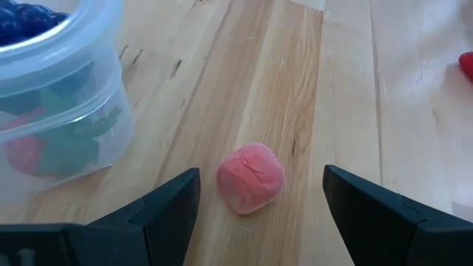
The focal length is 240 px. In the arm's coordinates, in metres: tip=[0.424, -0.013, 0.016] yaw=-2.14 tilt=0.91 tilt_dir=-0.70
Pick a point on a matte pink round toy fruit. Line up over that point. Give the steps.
Matte pink round toy fruit: pixel (250, 172)
Where the gripper would land: (260, 177)
Error right in the picture ≈ -0.005 m
Error up in the picture ≈ 0.000 m
Picture right, in the arm's axes = (cos(yaw), sin(yaw)) = (cos(-2.14), sin(-2.14)) = (-0.539, -0.842)
Picture up, in the arm's axes = (-sin(yaw), cos(yaw)) = (0.842, -0.539)
Move = error right * picture right + error up * picture up = -0.005 * (-0.539, -0.842) + 0.000 * (0.842, -0.539) = (0.003, 0.004) m
Target = tip + move = (0.424, -0.013) + (0.003, 0.004) = (0.427, -0.009) m
Length of the move = sqrt(0.003^2 + 0.004^2) = 0.005 m
Lined up to begin with (within 0.02 m)? 0.005 < 0.02, so yes
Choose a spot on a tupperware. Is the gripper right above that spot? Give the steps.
Tupperware: pixel (69, 67)
Where the gripper would land: (260, 177)
Error right in the picture ≈ -0.056 m
Error up in the picture ≈ -0.003 m
Picture right, in the arm's axes = (cos(yaw), sin(yaw)) = (cos(-2.14), sin(-2.14)) = (-0.539, -0.842)
Picture up, in the arm's axes = (-sin(yaw), cos(yaw)) = (0.842, -0.539)
Move = error right * picture right + error up * picture up = -0.056 * (-0.539, -0.842) + (-0.003) * (0.842, -0.539) = (0.028, 0.049) m
Target = tip + move = (0.424, -0.013) + (0.028, 0.049) = (0.452, 0.036) m
Length of the move = sqrt(0.028^2 + 0.049^2) = 0.056 m
Lined up (within 0.02 m)? 0.056 >= 0.02, so no
